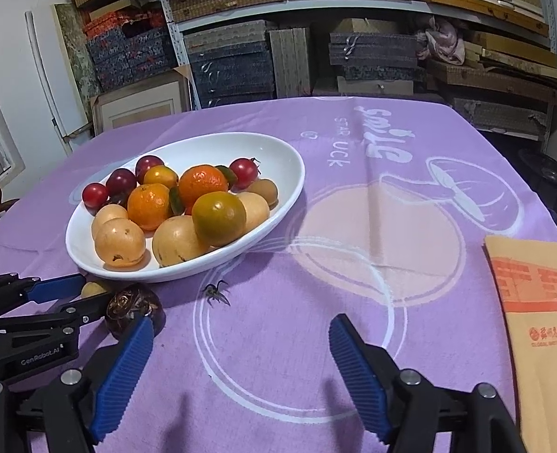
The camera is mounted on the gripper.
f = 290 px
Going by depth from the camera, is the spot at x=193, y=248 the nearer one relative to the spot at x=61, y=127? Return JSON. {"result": true}
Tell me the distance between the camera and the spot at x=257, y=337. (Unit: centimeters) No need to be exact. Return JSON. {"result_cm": 18}
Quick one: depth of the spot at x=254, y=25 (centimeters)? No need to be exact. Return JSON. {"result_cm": 108}
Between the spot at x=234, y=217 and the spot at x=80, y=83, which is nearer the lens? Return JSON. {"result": "spot at x=234, y=217"}
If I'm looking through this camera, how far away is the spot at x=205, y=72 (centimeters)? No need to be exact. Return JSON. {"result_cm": 124}
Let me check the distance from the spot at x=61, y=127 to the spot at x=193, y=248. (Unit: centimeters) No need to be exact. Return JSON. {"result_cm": 157}
